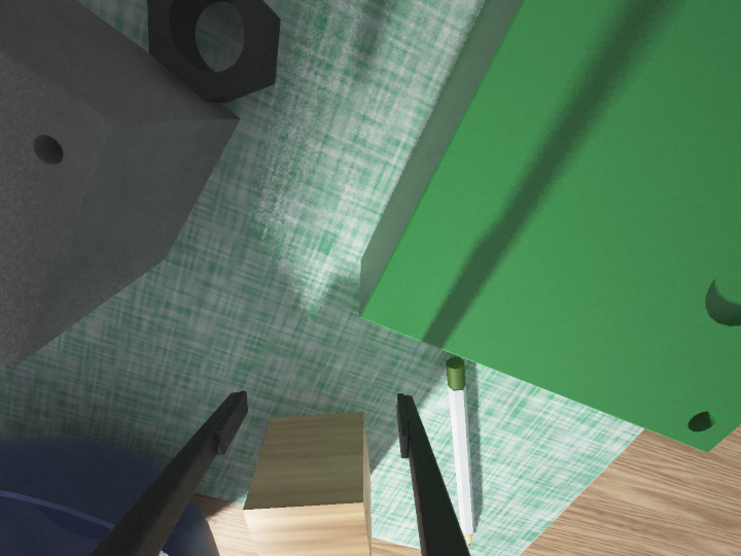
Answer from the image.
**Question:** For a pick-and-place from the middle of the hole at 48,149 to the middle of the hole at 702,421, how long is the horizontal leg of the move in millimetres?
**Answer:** 194 mm

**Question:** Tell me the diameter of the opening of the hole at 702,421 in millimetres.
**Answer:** 9 mm

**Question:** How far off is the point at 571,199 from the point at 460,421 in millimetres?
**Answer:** 122 mm

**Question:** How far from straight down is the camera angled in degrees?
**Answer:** 24 degrees

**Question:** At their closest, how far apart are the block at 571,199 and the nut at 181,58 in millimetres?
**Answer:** 52 mm

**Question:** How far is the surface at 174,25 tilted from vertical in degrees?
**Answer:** 1 degree

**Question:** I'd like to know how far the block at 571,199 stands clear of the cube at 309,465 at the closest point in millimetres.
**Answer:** 74 mm

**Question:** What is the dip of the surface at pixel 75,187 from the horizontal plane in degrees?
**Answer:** 1 degree

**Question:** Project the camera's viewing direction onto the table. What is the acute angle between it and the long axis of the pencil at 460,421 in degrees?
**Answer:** 7 degrees

